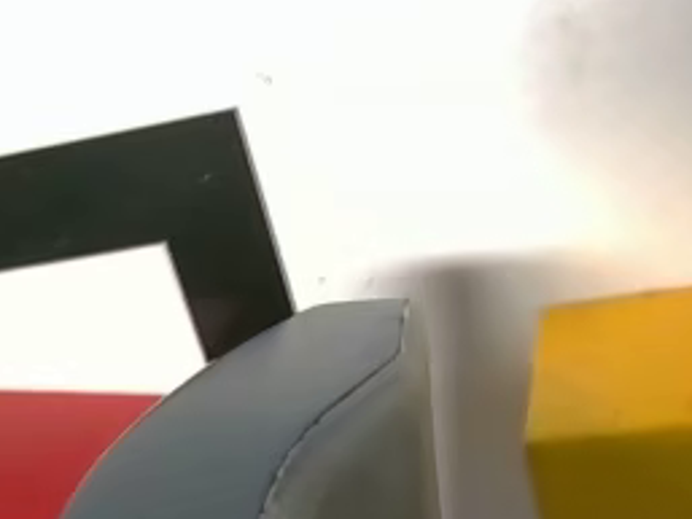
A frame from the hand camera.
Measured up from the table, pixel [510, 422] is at 0.0 centimetres.
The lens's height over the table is 15.1 centimetres.
